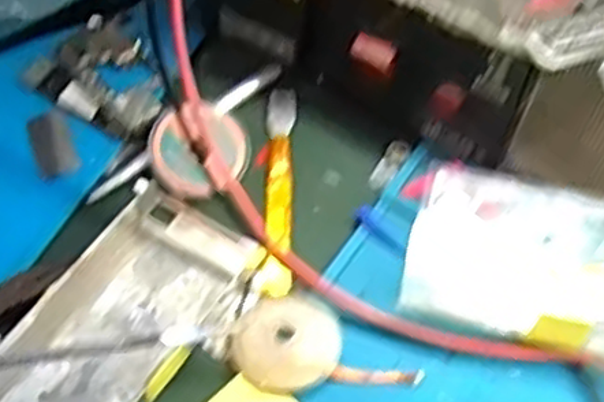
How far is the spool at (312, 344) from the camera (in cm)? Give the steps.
Endpoints: (250, 385), (421, 373)
True size ≈ 7.0 cm
Size in pixels = √((421 − 250)² + (385 − 373)²) = 171 px
Focal length ≈ 870 px
Distance from the camera = focal length × true size ÷ size in pixels = 870 × 7.0 ÷ 171 = 35.6 cm
